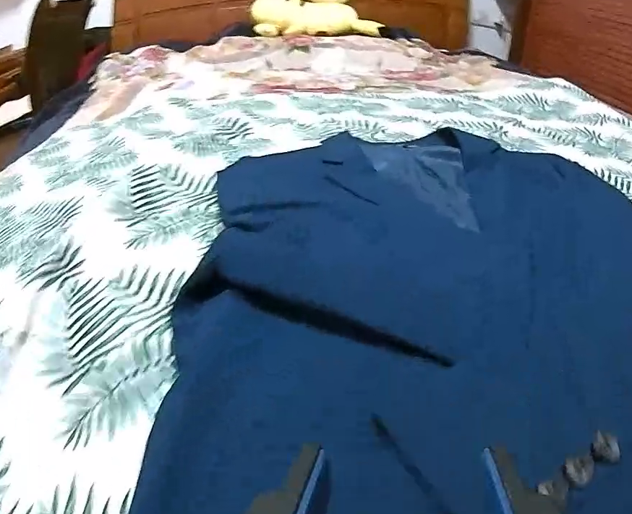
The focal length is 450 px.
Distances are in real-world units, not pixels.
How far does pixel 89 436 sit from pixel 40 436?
0.117ft

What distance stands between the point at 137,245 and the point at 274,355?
8.08 inches

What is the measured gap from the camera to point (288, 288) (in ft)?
0.974

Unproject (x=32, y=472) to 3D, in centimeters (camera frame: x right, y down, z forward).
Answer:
(-16.4, 10.3, 19.0)

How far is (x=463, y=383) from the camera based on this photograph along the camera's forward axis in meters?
0.225

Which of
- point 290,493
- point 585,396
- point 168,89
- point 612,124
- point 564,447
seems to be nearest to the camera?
point 290,493

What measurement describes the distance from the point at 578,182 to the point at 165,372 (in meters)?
0.491

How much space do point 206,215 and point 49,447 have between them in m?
0.265

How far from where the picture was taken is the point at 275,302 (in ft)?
0.964

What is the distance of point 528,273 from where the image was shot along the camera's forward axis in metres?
0.323

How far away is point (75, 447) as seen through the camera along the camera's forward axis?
8.17 inches

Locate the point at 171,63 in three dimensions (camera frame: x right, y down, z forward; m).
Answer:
(-0.486, -0.639, 1.311)

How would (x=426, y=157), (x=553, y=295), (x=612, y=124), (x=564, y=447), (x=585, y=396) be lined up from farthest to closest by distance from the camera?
(x=612, y=124)
(x=426, y=157)
(x=553, y=295)
(x=585, y=396)
(x=564, y=447)

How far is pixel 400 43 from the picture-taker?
4.828ft

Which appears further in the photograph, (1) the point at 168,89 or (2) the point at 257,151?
(1) the point at 168,89

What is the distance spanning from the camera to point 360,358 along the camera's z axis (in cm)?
24.7

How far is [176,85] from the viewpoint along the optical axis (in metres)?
1.087

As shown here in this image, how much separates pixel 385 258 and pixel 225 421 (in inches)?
7.15

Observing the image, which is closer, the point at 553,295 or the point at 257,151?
the point at 553,295

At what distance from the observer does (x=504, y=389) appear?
22.0 cm

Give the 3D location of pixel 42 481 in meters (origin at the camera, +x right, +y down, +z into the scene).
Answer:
(-0.155, 0.106, 0.186)

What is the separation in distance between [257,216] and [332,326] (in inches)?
6.02

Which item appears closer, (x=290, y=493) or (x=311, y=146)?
(x=290, y=493)
